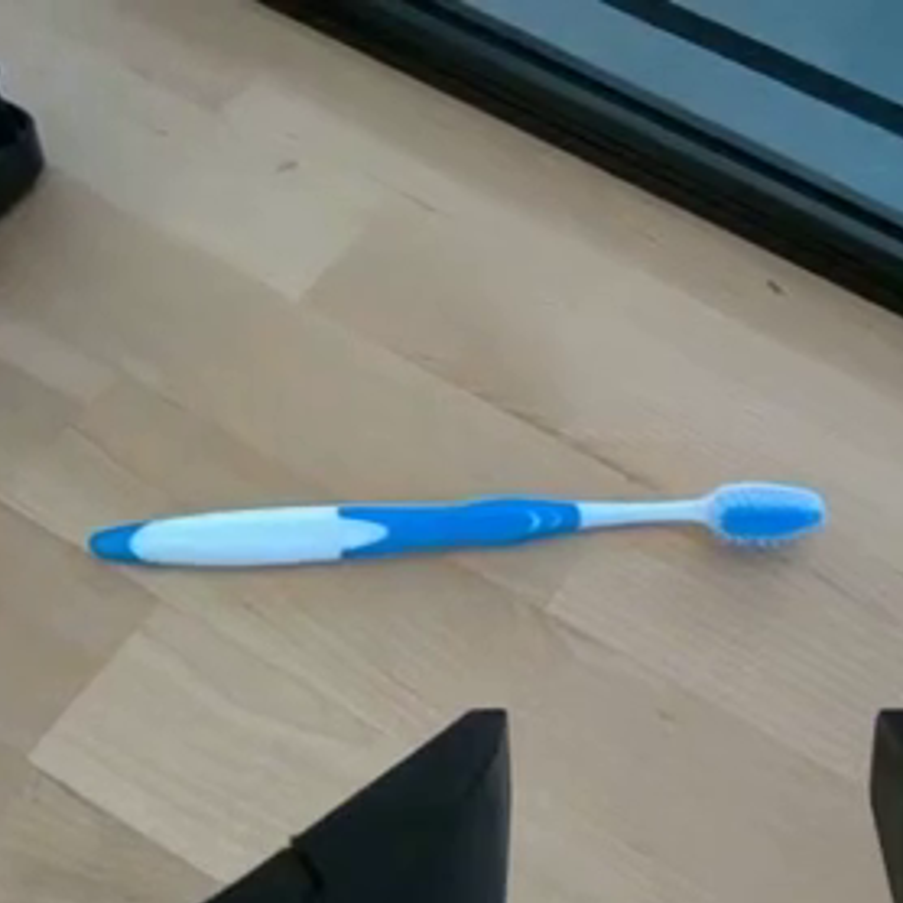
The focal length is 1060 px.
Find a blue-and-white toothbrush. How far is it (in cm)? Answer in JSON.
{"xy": [453, 527], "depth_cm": 26.2}
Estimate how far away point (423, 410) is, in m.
0.287
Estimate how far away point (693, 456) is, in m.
0.290
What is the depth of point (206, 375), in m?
0.283
